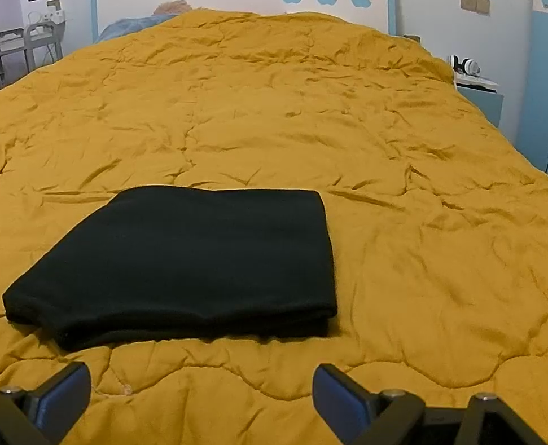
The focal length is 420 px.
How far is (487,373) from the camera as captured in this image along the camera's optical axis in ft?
0.801

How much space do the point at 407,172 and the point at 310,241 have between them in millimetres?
324

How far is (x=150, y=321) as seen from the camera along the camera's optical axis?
0.266 metres

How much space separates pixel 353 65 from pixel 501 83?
1.224m

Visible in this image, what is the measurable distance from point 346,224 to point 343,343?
7.04 inches

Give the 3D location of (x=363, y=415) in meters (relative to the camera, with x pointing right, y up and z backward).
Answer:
(0.024, -0.048, -0.096)

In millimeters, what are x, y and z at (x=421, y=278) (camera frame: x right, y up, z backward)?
(127, -44, -341)

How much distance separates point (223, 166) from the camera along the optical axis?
2.029 feet

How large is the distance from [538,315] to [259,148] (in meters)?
0.498

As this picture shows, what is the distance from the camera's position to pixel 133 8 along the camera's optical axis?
2007mm

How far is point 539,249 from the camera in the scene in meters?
0.399

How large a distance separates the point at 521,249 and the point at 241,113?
633 mm

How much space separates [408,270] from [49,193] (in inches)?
19.06

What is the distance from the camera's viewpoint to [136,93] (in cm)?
110.4

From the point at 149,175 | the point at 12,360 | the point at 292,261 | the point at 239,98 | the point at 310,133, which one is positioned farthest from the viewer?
the point at 239,98

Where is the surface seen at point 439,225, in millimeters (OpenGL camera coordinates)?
(183, 0, -438)

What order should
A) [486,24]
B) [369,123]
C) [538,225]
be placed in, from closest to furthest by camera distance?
[538,225], [369,123], [486,24]

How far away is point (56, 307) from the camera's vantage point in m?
0.261

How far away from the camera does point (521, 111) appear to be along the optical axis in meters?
2.107

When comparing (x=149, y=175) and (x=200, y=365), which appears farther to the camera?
(x=149, y=175)

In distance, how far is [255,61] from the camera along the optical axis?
57.28 inches

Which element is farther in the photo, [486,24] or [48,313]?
[486,24]

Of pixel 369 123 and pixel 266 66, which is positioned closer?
pixel 369 123
